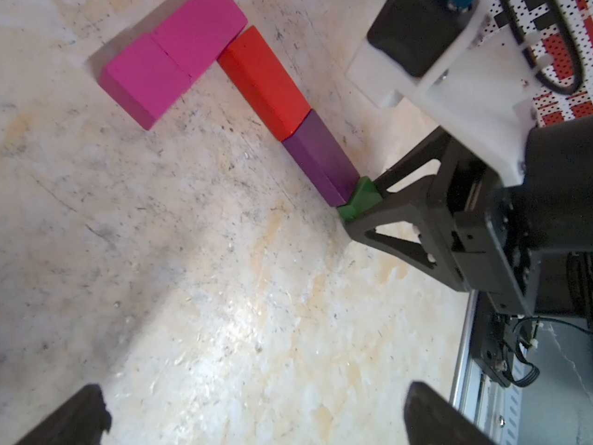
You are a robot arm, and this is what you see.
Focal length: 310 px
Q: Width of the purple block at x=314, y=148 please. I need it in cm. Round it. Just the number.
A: 3
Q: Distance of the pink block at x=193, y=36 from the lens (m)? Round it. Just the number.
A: 0.16
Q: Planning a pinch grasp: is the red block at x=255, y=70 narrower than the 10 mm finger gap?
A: No.
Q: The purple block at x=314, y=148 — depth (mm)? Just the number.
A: 206
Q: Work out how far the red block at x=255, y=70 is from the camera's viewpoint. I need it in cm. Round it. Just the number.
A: 19
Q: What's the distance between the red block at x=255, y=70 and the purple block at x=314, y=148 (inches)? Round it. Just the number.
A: 2
